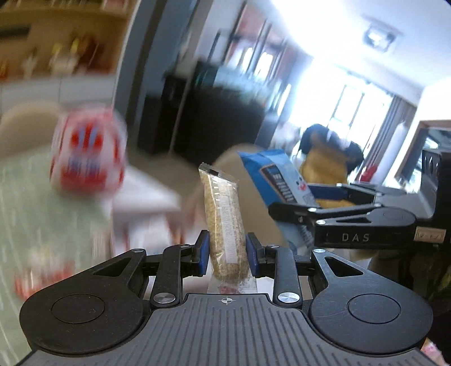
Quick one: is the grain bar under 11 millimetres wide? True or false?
false
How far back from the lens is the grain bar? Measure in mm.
146 millimetres
